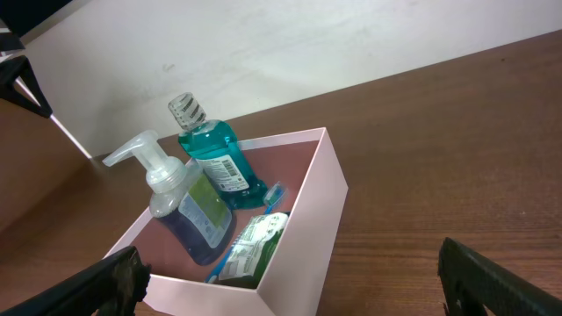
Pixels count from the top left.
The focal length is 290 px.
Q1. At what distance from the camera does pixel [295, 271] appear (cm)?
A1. 22.1 centimetres

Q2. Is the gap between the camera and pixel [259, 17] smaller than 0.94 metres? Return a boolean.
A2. true

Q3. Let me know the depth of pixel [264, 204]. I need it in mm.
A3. 390 millimetres

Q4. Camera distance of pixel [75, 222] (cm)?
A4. 60.9 centimetres

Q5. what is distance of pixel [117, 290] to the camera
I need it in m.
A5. 0.081 metres

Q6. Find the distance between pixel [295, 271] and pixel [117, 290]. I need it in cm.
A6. 16.1 centimetres

